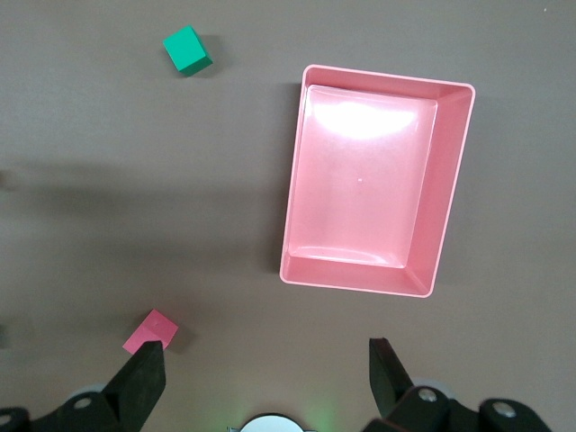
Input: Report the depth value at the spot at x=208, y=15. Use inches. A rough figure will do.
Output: approx. 22 in
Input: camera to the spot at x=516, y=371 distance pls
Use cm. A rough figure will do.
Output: approx. 70 cm
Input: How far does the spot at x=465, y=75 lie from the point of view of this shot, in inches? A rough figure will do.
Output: approx. 22 in
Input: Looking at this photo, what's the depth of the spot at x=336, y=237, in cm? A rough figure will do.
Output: approx. 64 cm
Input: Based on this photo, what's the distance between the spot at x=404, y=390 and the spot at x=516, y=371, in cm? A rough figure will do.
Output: approx. 76 cm
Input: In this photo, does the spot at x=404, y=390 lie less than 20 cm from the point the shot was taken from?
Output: yes
